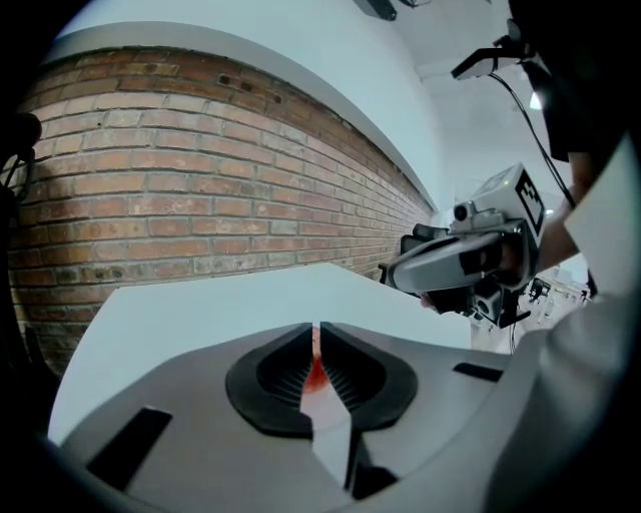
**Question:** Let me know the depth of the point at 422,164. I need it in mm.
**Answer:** Approx. 1054 mm.

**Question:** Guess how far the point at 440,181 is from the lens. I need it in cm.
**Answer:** Approx. 171.6 cm.

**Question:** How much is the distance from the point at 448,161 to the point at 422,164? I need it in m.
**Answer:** Approx. 2.018 m.

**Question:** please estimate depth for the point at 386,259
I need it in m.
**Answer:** Approx. 1.226 m.

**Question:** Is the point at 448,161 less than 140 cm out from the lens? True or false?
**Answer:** False.

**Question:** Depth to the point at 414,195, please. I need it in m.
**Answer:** Approx. 1.423 m.

